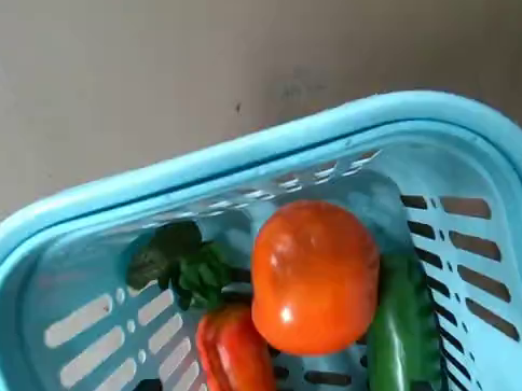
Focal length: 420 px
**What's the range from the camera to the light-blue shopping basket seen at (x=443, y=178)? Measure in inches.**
6.9 in.

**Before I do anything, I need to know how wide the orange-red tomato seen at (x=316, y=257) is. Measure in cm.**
6.6 cm.

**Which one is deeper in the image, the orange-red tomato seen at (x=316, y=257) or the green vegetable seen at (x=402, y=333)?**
The green vegetable.

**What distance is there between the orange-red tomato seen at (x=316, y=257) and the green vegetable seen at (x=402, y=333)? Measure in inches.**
3.3 in.

